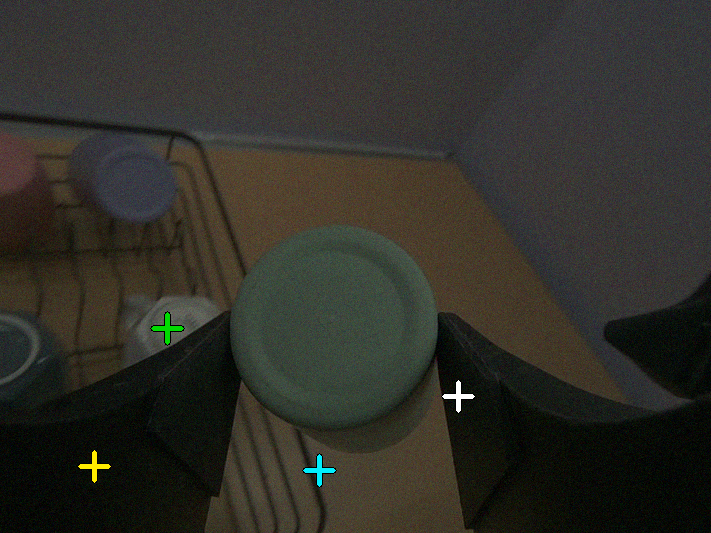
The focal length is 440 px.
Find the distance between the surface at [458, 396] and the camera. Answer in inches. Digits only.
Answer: 4.5
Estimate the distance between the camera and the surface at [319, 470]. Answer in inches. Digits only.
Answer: 16.3
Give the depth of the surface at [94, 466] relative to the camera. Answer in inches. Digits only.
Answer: 2.4
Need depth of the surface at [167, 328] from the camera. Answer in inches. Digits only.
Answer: 11.5
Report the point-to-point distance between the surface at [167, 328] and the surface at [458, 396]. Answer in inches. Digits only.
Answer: 9.3
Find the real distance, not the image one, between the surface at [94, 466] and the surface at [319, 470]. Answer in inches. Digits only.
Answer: 15.3
